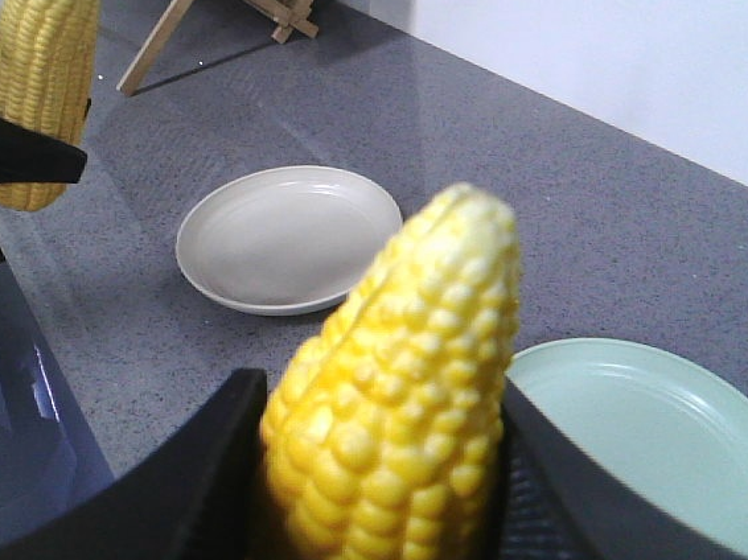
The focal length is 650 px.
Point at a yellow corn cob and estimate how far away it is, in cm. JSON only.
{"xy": [381, 429], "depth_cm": 8.3}
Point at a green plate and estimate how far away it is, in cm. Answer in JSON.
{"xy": [672, 429], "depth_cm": 42.6}
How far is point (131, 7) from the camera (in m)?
1.100
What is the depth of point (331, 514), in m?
0.084
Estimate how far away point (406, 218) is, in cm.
64.6
